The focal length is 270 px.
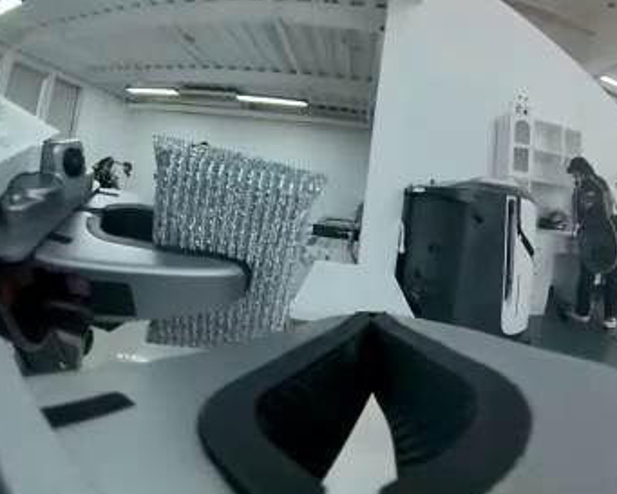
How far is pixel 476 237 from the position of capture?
1177 mm

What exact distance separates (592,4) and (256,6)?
7.015 meters

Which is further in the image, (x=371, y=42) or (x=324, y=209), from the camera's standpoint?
(x=324, y=209)

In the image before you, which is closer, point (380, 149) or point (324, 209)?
point (380, 149)

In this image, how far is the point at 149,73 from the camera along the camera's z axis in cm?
402.6

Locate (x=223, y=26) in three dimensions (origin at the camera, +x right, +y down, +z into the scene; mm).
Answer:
(-1113, -2370, 2451)

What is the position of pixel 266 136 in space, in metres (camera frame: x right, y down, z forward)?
(-0.877, -2.089, 5.050)

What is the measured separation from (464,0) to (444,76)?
1093mm

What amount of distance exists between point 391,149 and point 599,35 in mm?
6808

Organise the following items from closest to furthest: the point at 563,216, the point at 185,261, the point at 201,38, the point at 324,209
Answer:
the point at 185,261 → the point at 563,216 → the point at 201,38 → the point at 324,209

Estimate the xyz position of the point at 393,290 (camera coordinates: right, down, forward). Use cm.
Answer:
(41.1, 22.8, 132.7)

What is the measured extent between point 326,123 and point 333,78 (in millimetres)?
1256

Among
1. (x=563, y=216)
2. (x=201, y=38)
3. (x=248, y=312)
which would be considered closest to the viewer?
(x=248, y=312)

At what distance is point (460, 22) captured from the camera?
1.901 m

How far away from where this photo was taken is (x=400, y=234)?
1.698m

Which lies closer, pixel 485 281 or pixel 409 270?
pixel 485 281

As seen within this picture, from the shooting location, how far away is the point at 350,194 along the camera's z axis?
5.009 metres

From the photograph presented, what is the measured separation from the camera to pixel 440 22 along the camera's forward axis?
6.319ft

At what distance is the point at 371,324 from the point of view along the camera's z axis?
0.110 meters

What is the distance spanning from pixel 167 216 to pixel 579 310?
3292mm

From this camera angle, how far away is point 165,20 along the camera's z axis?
206.9 cm

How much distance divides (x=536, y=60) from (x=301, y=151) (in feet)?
13.699

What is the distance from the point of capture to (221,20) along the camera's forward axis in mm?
2014
